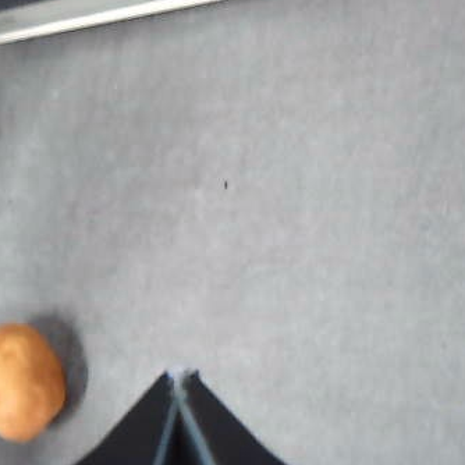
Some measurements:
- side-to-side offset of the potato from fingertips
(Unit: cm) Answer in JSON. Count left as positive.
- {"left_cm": 11.7}
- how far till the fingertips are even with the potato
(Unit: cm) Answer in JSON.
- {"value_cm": 27.3}
